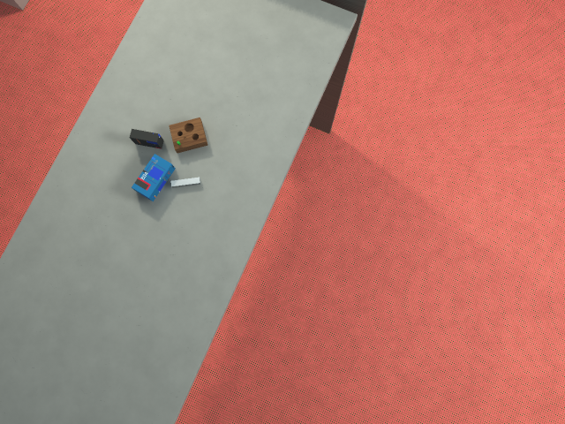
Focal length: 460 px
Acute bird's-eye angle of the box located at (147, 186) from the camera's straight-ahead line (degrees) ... 31
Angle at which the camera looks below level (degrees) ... 78
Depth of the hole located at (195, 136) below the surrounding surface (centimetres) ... 1.1
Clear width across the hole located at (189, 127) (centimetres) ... 2.4
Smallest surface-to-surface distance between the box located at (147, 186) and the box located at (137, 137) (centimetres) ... 2.6
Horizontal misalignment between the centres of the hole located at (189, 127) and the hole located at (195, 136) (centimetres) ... 3.0
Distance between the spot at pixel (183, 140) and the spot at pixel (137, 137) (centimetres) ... 10.9
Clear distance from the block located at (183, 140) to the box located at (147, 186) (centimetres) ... 3.5
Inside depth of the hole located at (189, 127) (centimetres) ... 1.1
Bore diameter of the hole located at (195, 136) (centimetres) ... 1.7
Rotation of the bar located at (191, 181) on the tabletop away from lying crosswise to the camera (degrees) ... 8
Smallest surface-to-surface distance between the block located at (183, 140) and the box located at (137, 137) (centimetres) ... 2.4
